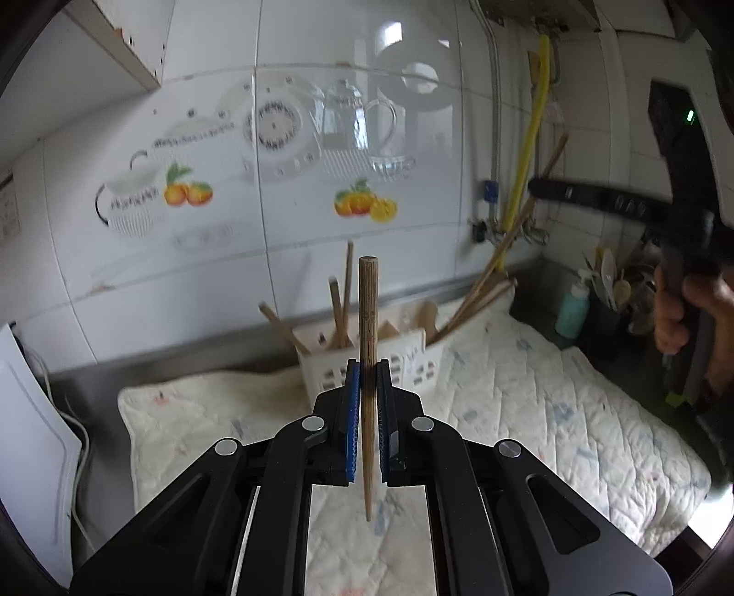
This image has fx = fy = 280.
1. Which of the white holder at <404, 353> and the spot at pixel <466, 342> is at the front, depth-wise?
the white holder at <404, 353>
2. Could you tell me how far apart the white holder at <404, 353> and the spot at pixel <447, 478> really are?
approximately 27.9 cm
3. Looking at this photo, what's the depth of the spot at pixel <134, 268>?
approximately 27.4 cm
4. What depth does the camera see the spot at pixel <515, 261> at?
approximately 59.3 cm
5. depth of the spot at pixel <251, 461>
approximately 6.7 cm
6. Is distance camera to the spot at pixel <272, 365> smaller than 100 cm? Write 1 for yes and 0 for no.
1
